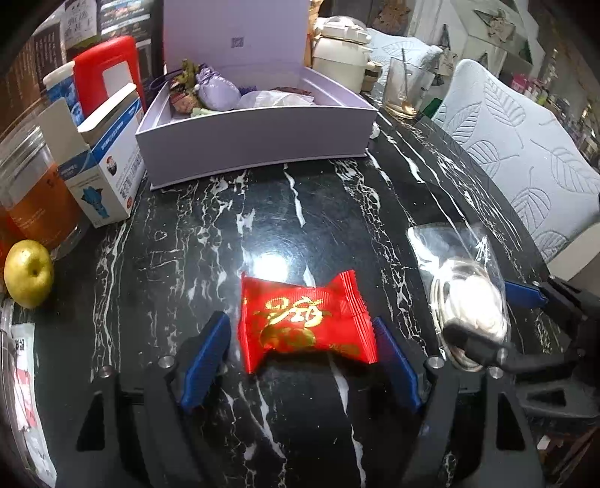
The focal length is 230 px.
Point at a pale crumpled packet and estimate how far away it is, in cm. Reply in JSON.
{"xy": [276, 100], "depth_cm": 22.0}
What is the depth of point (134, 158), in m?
0.158
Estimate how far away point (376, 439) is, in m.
0.090
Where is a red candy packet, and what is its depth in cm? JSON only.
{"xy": [305, 323], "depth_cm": 10.2}
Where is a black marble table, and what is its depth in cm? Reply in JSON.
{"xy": [300, 210], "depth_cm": 17.4}
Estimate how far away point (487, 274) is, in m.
0.161
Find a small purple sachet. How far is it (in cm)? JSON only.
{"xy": [217, 92], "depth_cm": 21.8}
